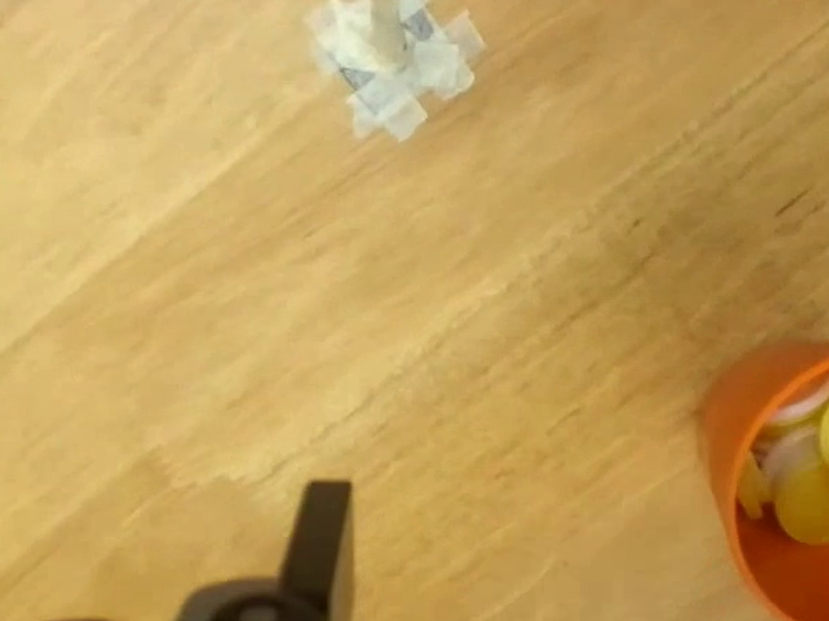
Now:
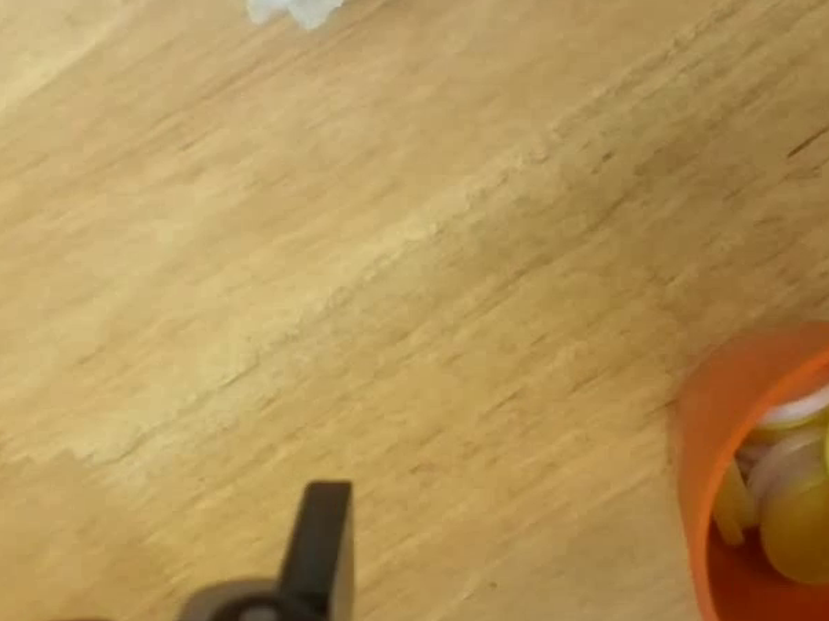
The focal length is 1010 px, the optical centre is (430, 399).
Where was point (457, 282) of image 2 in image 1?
[525, 326]
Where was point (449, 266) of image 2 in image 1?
[518, 314]
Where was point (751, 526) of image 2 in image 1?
[767, 502]
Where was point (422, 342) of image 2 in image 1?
[499, 374]
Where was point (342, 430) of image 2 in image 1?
[439, 447]
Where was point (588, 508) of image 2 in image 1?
[637, 497]
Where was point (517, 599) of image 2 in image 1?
[584, 573]
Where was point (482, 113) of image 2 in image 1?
[538, 196]
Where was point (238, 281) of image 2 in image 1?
[353, 335]
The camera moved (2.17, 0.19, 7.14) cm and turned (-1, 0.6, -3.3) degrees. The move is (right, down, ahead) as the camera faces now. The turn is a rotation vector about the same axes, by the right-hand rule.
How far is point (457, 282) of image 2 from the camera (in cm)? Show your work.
In image 1: (525, 326)
Lens distortion: small
Without the rotation = (525, 326) rotated by (1, -0.6, 3.3) degrees = (519, 314)
Shift in x = 519 - 457 = 62 px
Pixels from centre = 519 - 430 = 89 px
Depth = (focal length * move right - pixels from centre * move ahead) / shift = (1010 * 2.17 - 89 * 7.14) / 62 = (2191.7 - 635.46) / 62 = 1556.24 / 62 = 25.1 cm
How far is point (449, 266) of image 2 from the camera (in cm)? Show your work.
In image 1: (518, 314)
Lens distortion: small
Without the rotation = (518, 314) rotated by (1, -0.6, 3.3) degrees = (513, 301)
Shift in x = 513 - 449 = 64 px
Pixels from centre = 513 - 430 = 83 px
Depth = (focal length * move right - pixels from centre * move ahead) / shift = (1010 * 2.17 - 83 * 7.14) / 64 = (2191.7 - 592.62) / 64 = 1599.08 / 64 = 25.0 cm
